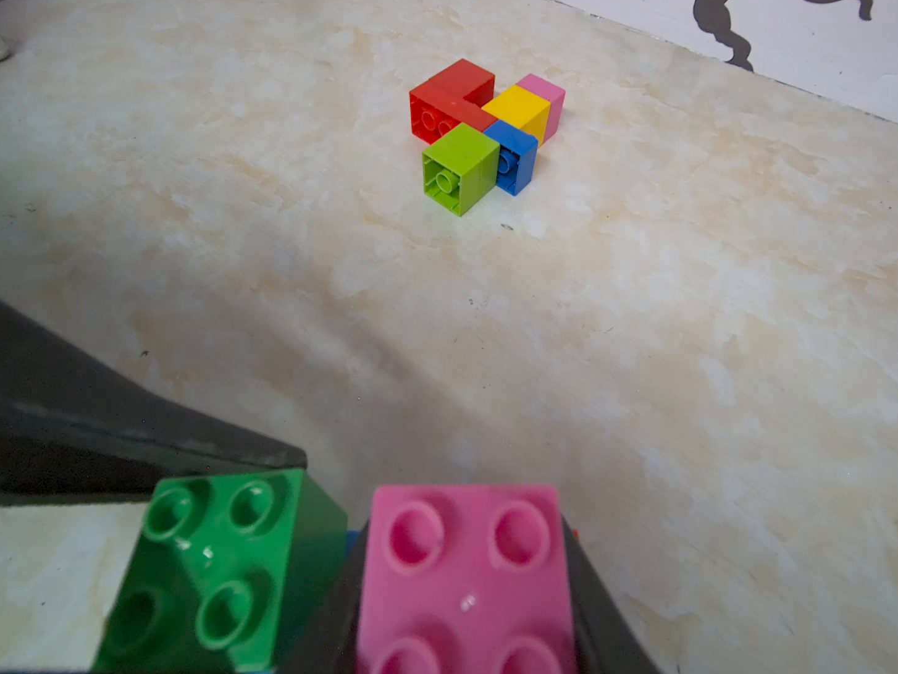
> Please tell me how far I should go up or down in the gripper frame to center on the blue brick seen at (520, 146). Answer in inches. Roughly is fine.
2 inches up.
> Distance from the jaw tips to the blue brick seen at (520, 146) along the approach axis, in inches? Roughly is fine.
8 inches.
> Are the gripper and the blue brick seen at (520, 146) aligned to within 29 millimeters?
No.
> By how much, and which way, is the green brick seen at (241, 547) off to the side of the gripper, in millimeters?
43 millimeters to the left.
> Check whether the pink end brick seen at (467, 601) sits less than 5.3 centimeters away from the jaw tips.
Yes.
